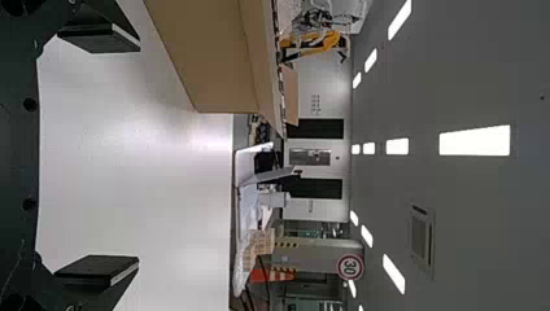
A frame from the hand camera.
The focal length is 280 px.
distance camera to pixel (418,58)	4.49 m
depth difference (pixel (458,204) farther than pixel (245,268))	1.91 m
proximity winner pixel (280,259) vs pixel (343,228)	pixel (280,259)
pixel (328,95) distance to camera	10.88 m
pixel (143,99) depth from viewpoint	0.38 m
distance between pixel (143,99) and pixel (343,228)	11.28 m
